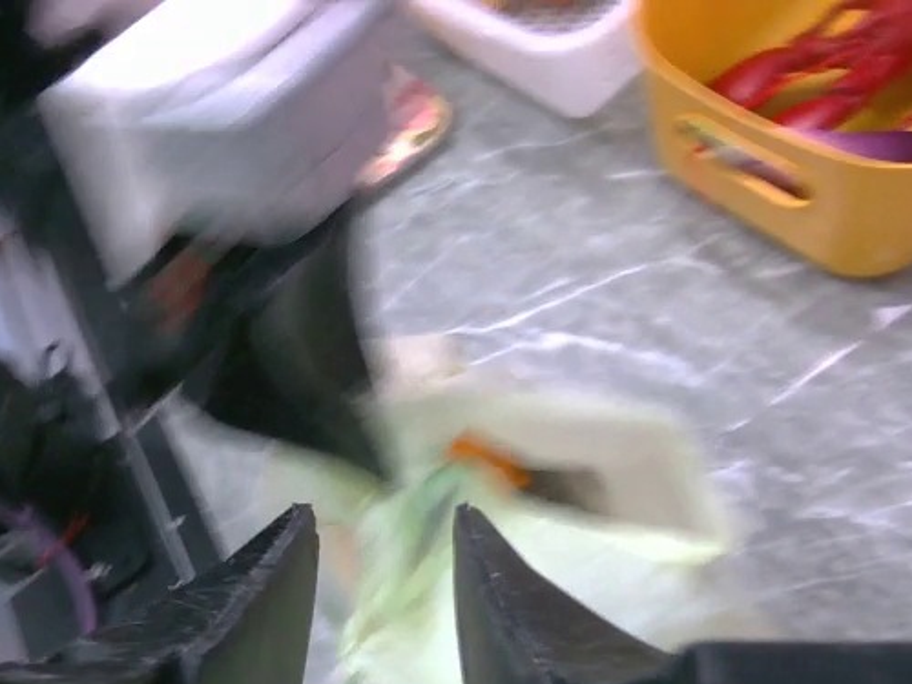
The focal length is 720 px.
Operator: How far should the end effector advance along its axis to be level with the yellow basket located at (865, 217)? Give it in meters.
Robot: 0.231 m along the approach axis.
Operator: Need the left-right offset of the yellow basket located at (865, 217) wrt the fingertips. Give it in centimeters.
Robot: It comes to 23.3 cm to the right.
